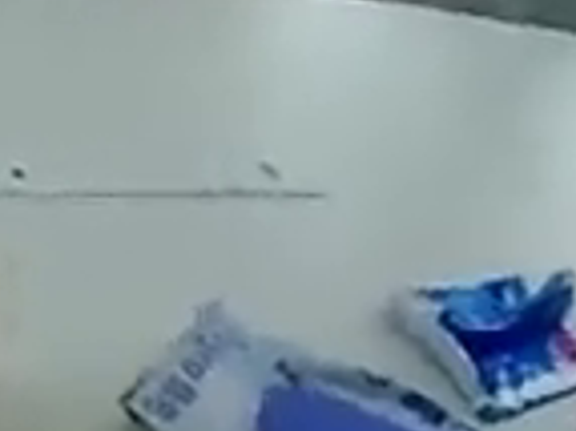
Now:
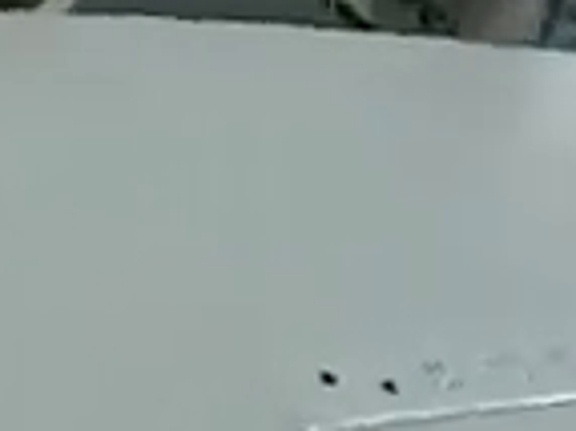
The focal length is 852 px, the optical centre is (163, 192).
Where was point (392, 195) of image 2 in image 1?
[82, 72]
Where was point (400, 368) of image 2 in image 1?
[39, 168]
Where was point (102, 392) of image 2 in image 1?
out of view
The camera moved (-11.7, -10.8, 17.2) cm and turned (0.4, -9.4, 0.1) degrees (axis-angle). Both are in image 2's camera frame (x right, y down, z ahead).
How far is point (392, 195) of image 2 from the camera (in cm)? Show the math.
In image 1: (82, 72)
Lens distortion: too large to triangulate
Depth by eye ≈ 62.2 cm
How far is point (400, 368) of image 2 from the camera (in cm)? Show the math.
In image 1: (39, 168)
Lens distortion: too large to triangulate
Depth by eye ≈ 44.2 cm
